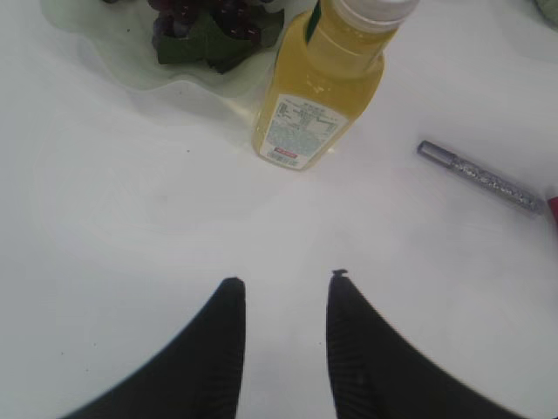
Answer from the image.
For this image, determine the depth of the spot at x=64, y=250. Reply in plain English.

The distance from the camera to the spot at x=64, y=250 comes out to 315 mm.

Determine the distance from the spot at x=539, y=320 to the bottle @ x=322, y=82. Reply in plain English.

A string stretched from the spot at x=539, y=320 to the bottle @ x=322, y=82 would measure 303 mm.

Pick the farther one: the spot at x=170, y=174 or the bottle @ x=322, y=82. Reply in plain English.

Between the bottle @ x=322, y=82 and the spot at x=170, y=174, the one that lies farther from the camera is the spot at x=170, y=174.

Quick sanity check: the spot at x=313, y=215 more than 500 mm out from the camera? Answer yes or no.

no

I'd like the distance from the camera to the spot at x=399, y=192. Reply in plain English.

The spot at x=399, y=192 is at a depth of 375 mm.

